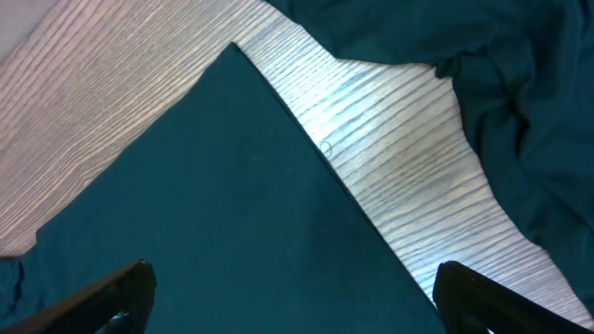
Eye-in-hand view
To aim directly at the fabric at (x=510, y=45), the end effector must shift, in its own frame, up.
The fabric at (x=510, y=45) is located 236 mm from the end effector's fingertips.
